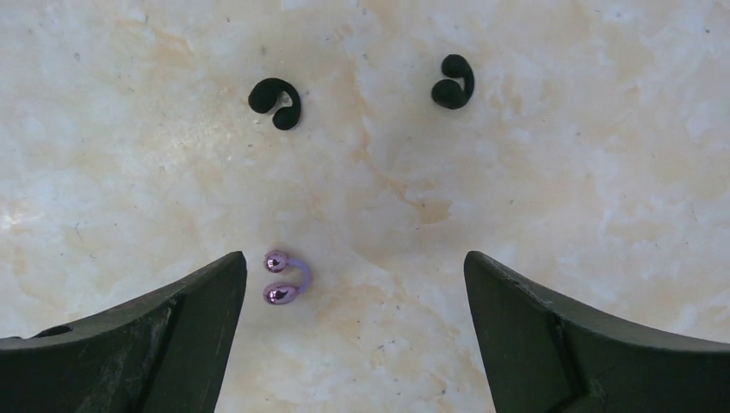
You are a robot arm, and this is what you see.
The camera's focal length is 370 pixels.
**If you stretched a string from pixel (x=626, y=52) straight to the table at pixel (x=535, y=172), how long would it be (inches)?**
~3.3 inches

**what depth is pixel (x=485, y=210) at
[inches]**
It's about 8.5 inches away.

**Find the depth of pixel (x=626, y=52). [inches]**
I'd estimate 8.1 inches.

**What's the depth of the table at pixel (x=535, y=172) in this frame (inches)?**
The camera is 8.5 inches from the table at pixel (x=535, y=172).

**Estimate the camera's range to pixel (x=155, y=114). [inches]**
Maybe 7.5 inches.

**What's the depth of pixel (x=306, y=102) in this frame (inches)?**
Estimated at 7.8 inches.

